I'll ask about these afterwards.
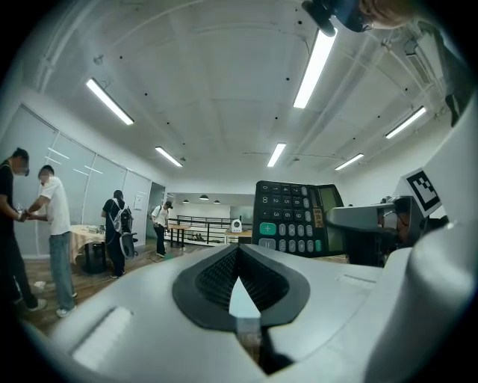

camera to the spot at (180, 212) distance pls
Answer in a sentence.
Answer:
From where the picture was taken, the spot at (180, 212) is about 7.25 m away.
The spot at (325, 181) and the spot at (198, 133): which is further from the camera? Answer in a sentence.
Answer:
Comparing the spot at (325, 181) with the spot at (198, 133), the object at greater depth is the spot at (325, 181).
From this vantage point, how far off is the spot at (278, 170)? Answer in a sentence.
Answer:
Along the camera's viewing axis, the spot at (278, 170) is 4.75 m out.
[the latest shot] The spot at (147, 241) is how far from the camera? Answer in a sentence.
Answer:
The photo places the spot at (147, 241) at a depth of 3.52 m.
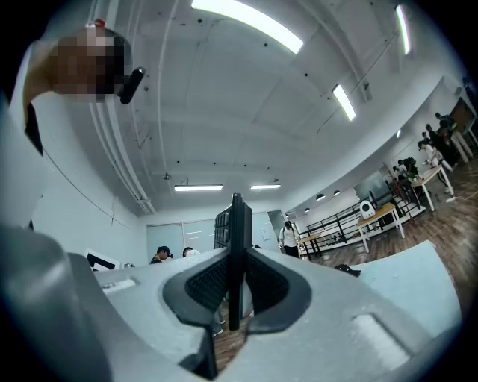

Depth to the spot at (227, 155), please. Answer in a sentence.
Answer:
The distance between the lens and the spot at (227, 155) is 3.23 m.
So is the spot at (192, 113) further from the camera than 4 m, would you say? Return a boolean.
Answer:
false
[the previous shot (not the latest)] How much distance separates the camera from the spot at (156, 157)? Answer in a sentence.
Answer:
Along the camera's viewing axis, the spot at (156, 157) is 3.71 m out.
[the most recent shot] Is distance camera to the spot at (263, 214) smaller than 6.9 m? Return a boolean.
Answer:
true
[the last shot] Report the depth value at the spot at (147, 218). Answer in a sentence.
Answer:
In camera coordinates, the spot at (147, 218) has a depth of 2.74 m.
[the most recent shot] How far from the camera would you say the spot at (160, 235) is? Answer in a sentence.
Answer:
The scene depth at the spot at (160, 235) is 2.72 m.
